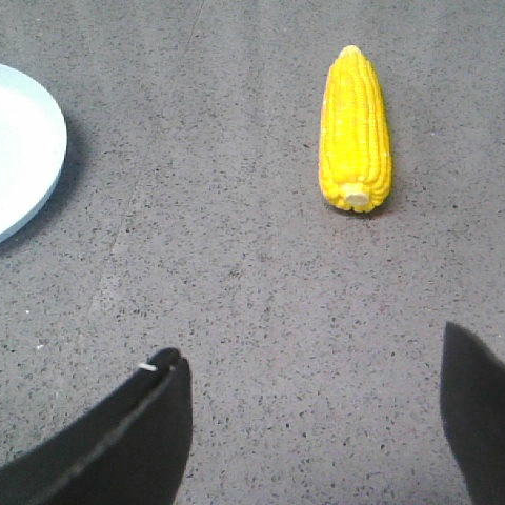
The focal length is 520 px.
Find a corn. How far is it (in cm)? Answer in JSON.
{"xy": [356, 160], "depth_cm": 34.9}
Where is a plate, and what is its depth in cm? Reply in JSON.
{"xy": [21, 130], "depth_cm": 41.2}
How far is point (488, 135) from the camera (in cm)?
43.2
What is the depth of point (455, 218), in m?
0.38
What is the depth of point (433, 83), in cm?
47.5
